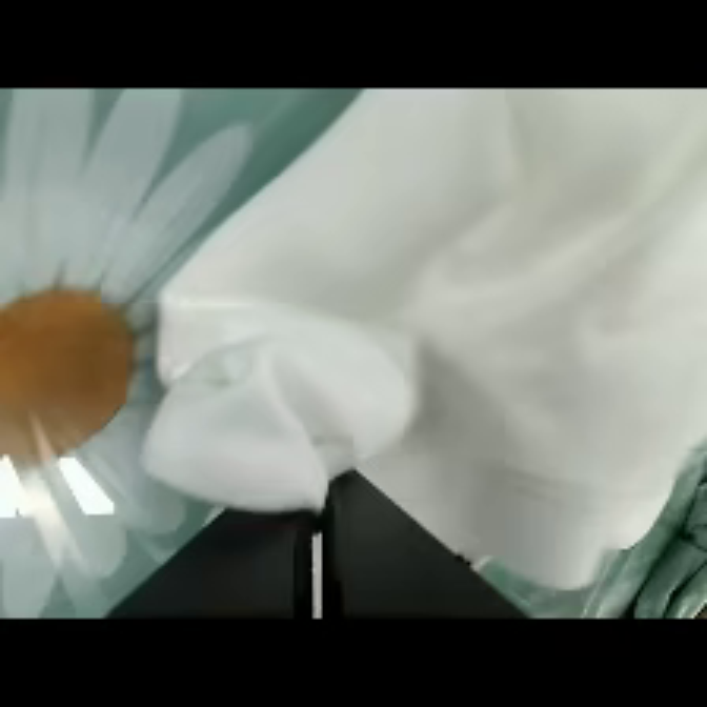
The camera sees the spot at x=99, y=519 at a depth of 18 centimeters.
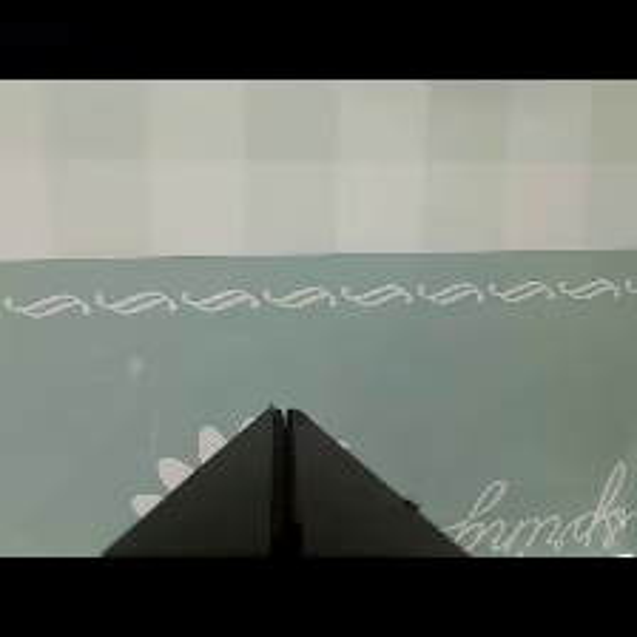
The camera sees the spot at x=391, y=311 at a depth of 30 centimeters.
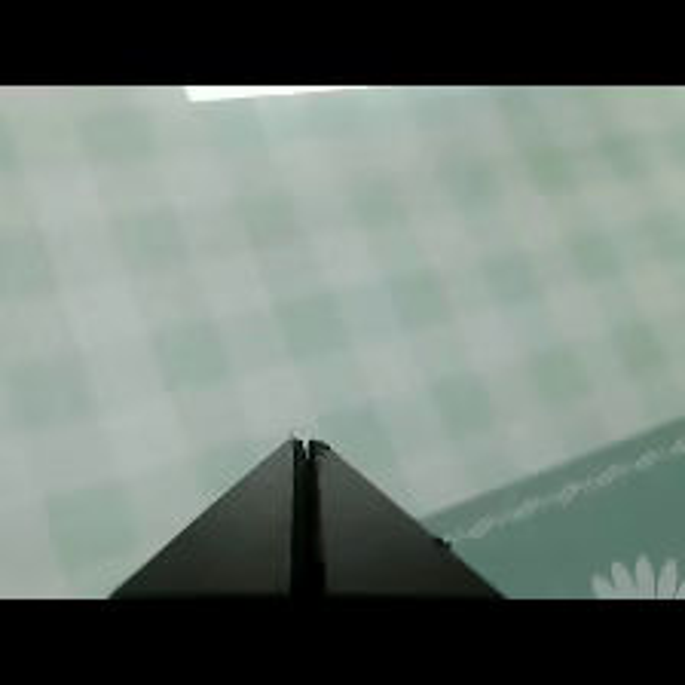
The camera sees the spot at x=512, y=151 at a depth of 53 centimeters.
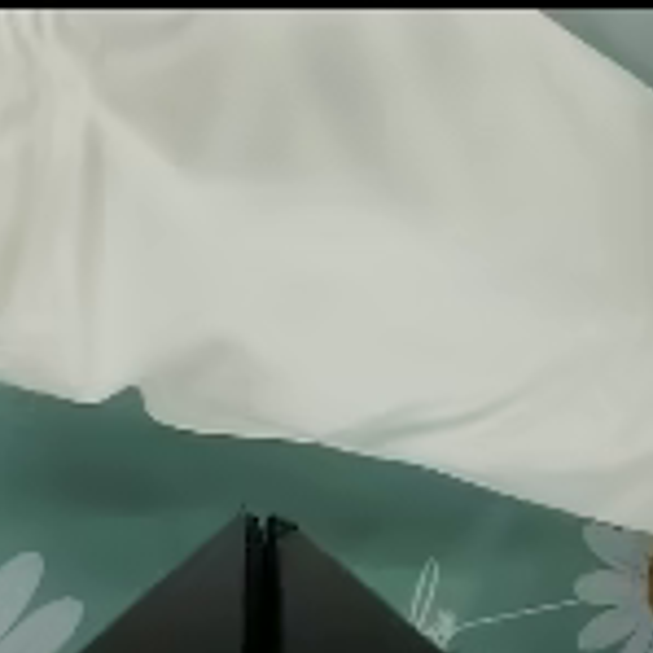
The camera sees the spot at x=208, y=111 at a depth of 32 centimeters.
